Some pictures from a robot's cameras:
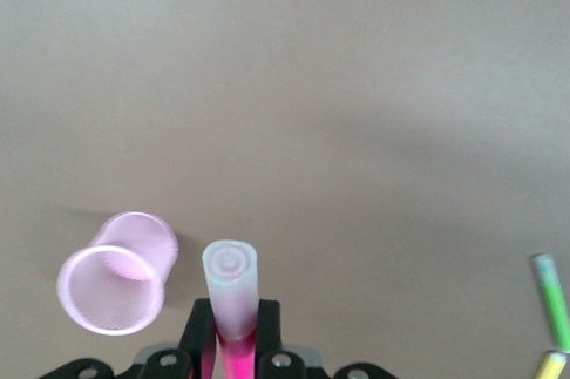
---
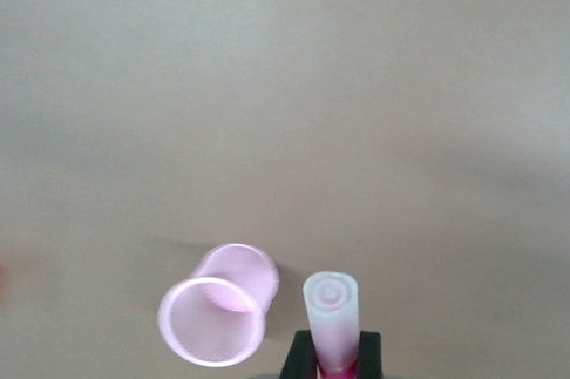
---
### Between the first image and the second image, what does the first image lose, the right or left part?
left

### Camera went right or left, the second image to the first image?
right

